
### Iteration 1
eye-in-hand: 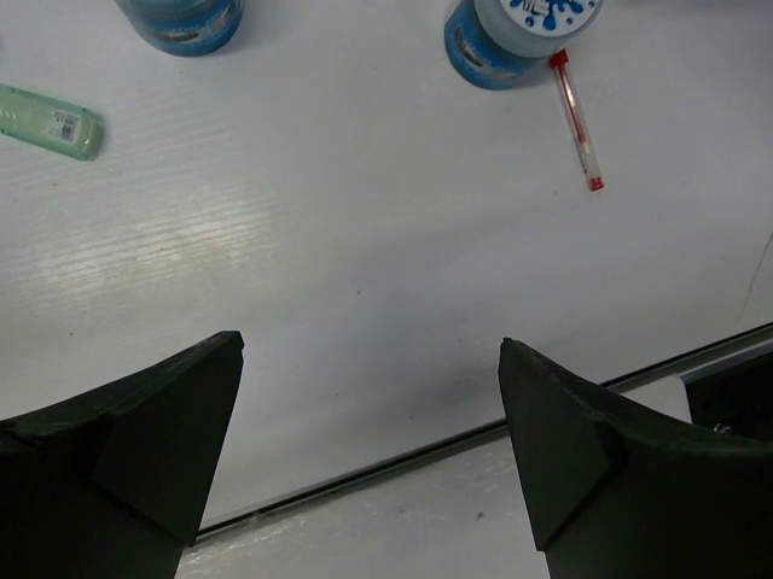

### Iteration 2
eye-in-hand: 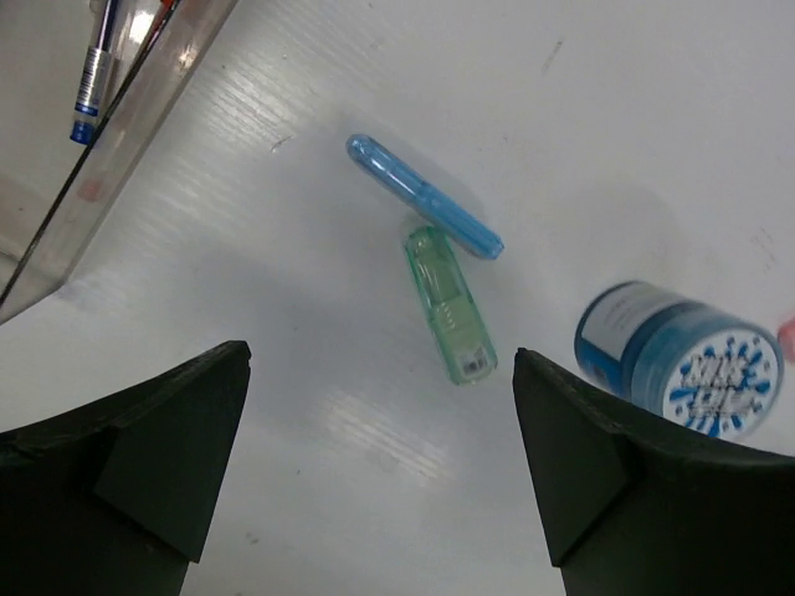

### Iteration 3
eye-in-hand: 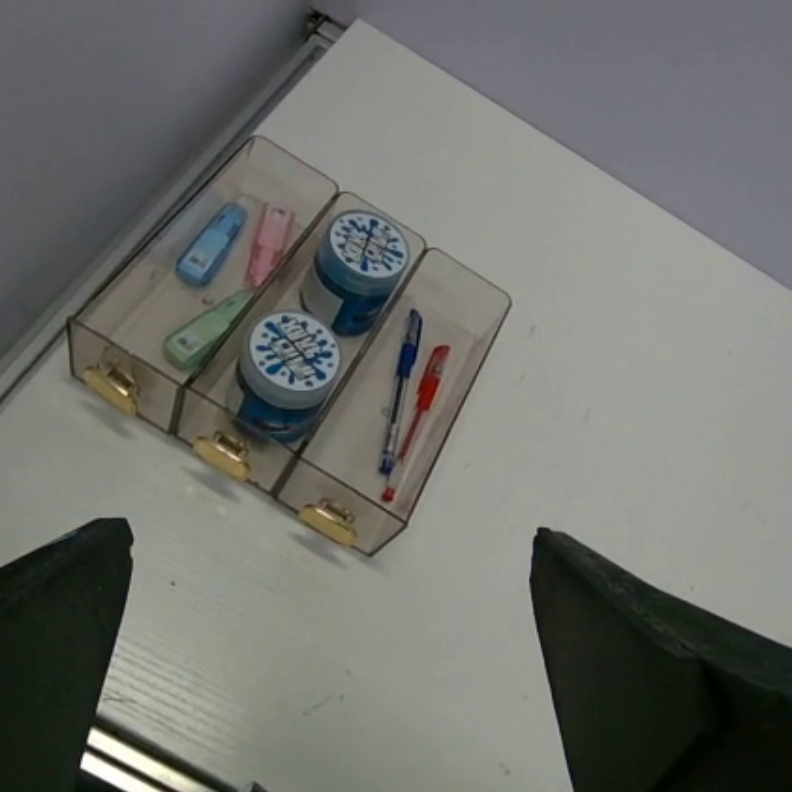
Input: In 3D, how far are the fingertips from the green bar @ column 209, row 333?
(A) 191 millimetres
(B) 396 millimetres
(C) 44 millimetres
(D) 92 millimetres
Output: (B)
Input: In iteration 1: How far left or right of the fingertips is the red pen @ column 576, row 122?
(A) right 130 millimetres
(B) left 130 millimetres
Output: (A)
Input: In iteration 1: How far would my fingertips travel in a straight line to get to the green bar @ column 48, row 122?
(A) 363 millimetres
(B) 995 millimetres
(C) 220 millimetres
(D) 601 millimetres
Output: (C)
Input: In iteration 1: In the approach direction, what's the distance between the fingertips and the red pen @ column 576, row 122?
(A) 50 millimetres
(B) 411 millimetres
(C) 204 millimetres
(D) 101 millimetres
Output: (C)
